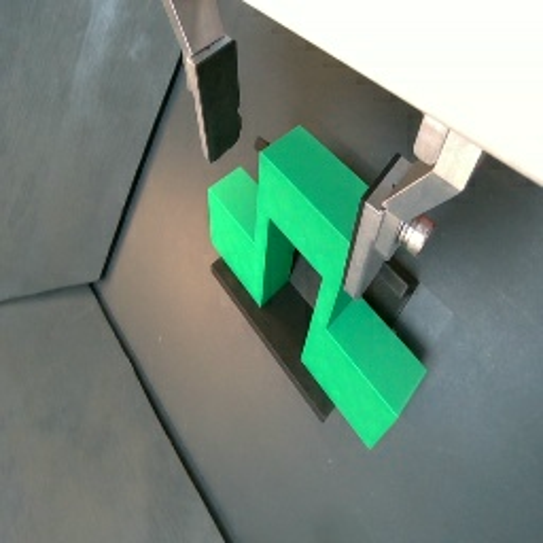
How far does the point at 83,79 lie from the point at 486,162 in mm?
344

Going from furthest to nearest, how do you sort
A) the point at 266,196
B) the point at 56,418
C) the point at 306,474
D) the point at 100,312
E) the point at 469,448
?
1. the point at 100,312
2. the point at 56,418
3. the point at 306,474
4. the point at 469,448
5. the point at 266,196

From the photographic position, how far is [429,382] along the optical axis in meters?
0.21

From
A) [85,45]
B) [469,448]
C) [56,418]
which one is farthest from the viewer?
[56,418]

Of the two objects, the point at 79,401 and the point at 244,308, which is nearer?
the point at 244,308

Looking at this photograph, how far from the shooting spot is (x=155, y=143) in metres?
0.35

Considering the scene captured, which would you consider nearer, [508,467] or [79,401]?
[508,467]

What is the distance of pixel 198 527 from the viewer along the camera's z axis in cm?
29.5

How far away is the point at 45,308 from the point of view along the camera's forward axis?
15.19 inches

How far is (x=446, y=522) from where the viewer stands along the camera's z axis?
20.8cm

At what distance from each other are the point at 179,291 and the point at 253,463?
140mm

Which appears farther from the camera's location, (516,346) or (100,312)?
(100,312)

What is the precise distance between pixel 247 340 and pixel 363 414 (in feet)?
0.40

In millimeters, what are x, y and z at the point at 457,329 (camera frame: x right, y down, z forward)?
(119, 28, 205)

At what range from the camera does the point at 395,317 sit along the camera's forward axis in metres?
0.22

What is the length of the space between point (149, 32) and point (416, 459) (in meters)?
0.35

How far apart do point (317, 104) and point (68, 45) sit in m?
0.24

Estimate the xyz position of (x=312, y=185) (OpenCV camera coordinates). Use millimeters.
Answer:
(23, -31, 159)

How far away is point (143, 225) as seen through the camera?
358mm

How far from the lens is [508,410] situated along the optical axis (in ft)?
0.63

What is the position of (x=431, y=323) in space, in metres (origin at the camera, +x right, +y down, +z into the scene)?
(0.107, 0.025, 0.212)

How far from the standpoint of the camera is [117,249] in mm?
381
